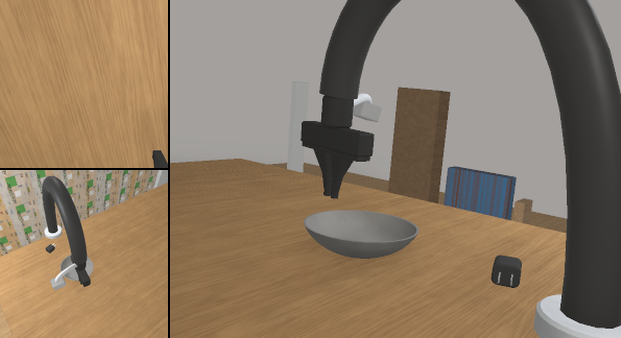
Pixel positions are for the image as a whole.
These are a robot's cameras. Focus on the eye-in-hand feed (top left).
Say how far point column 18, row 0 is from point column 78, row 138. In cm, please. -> Around 16.0 cm.
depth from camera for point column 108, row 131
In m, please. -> Its depth is about 0.160 m.
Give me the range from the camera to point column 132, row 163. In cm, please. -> Around 16.2 cm.
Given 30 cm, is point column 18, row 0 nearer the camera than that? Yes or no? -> Yes
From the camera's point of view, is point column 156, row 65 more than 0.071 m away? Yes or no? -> Yes
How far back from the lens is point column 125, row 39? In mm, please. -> 135 mm, roughly.
